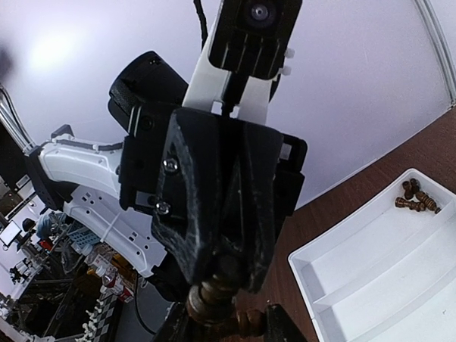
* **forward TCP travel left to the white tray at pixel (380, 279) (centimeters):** 15.6
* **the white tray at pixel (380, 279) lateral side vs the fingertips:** right
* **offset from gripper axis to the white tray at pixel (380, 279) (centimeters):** 21.8 to the right, then 16.3 down
